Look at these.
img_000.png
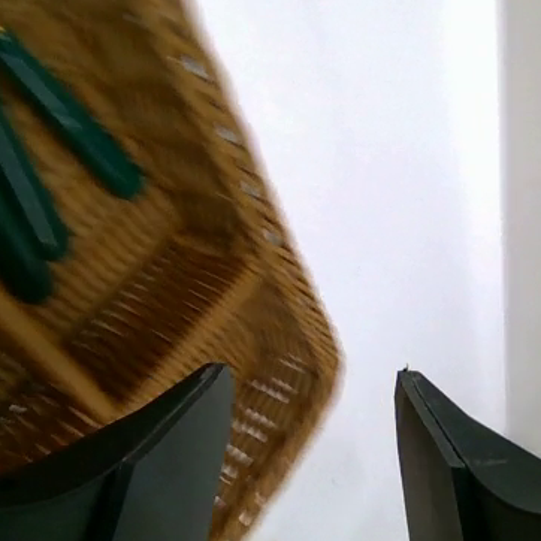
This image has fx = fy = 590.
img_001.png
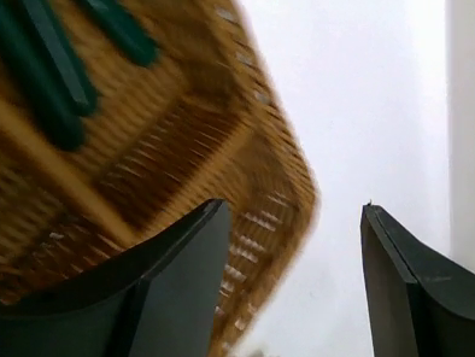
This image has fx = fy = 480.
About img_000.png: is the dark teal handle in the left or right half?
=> Left.
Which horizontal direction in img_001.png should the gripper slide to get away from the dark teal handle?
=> Right.
